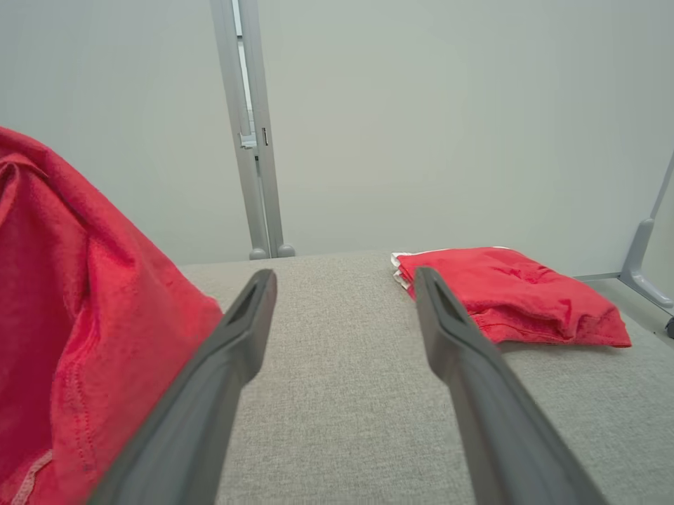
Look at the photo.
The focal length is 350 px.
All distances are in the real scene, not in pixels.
Question: dist the spot at pixel (x=637, y=332) to the spot at pixel (x=15, y=49)?
Answer: 99.7cm.

Question: What's the distance to the spot at pixel (x=463, y=100) from the camera position?
Answer: 71.9cm.

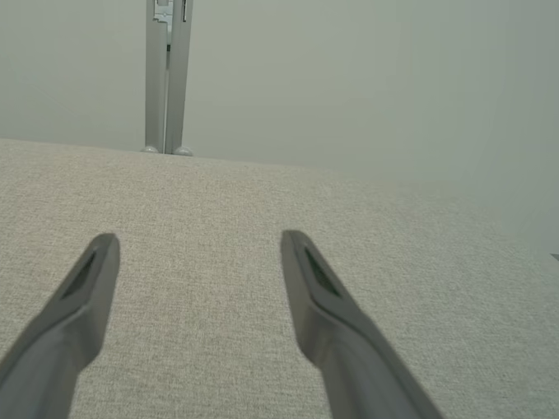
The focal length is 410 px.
Question: dist the spot at pixel (x=482, y=56) to the spot at pixel (x=196, y=290)?
Answer: 73.6cm.

Question: What's the distance to the spot at pixel (x=196, y=290) from the camera position?
Answer: 26.3cm.

